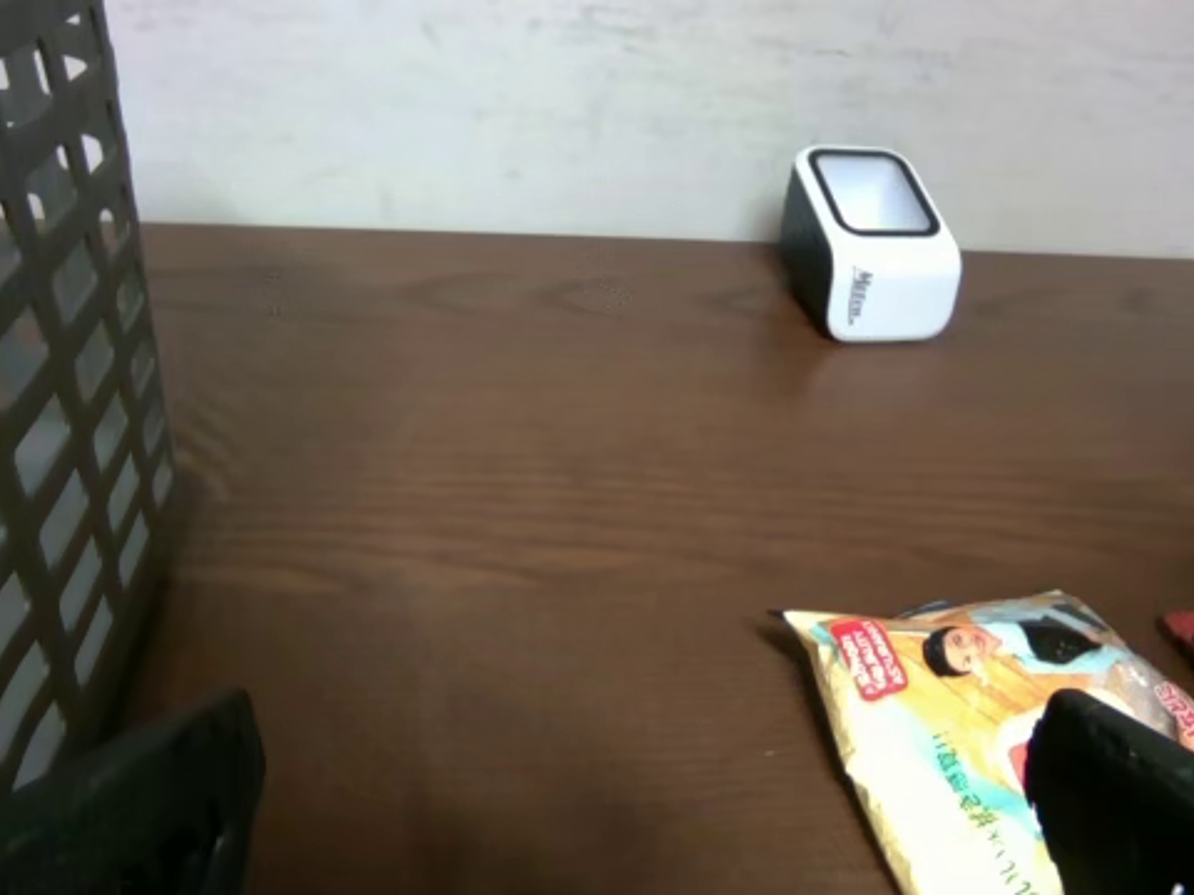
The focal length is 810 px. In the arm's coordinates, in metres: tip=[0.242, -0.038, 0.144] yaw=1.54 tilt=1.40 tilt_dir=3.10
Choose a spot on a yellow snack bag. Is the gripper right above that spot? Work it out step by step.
Yellow snack bag: pixel (941, 679)
Going straight down, the gripper lands: below the image
Offset right in the image ~ 0.115 m
Offset up in the image ~ 0.114 m
Image right, in the arm's axes = (cos(yaw), sin(yaw)) = (cos(1.54), sin(1.54)) = (0.031, 1.000)
Image up, in the arm's axes = (-sin(yaw), cos(yaw)) = (-1.000, 0.031)
Move = offset right * image right + offset up * image up = 0.115 * (0.031, 1.000) + 0.114 * (-1.000, 0.031) = (-0.110, 0.119) m
Goal = tip + move = (0.242, -0.038) + (-0.110, 0.119) = (0.132, 0.081) m
Length of the move = sqrt((-0.110)**2 + 0.119**2) = 0.162 m
Lined up (within 0.02 m)? 0.162 >= 0.02, so no
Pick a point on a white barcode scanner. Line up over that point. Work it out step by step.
White barcode scanner: pixel (869, 247)
Going straight down, the gripper lands: below the image
Offset right in the image ~ 0.144 m
Offset up in the image ~ 0.401 m
Image right, in the arm's axes = (cos(yaw), sin(yaw)) = (cos(1.54), sin(1.54)) = (0.031, 1.000)
Image up, in the arm's axes = (-sin(yaw), cos(yaw)) = (-1.000, 0.031)
Move = offset right * image right + offset up * image up = 0.144 * (0.031, 1.000) + 0.401 * (-1.000, 0.031) = (-0.397, 0.156) m
Goal = tip + move = (0.242, -0.038) + (-0.397, 0.156) = (-0.155, 0.118) m
Length of the move = sqrt((-0.397)**2 + 0.156**2) = 0.427 m
Lined up already (within 0.02 m)? 0.427 >= 0.02, so no
